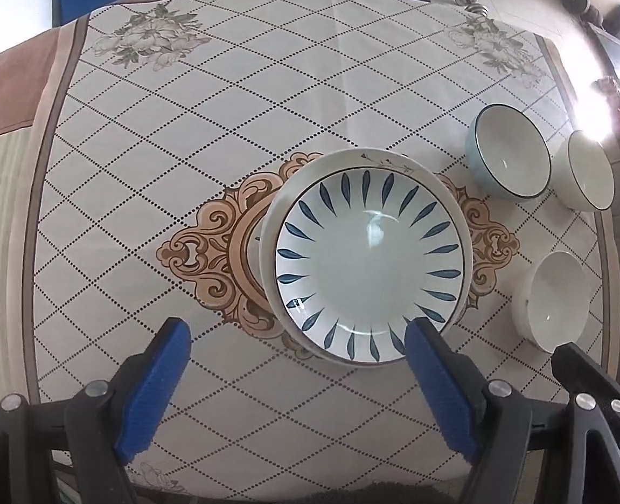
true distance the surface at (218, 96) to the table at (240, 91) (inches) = 1.1
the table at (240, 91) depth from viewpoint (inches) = 13.7
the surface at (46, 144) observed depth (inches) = 12.7
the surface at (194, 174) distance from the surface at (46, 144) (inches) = 9.4
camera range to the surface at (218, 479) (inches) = 11.2
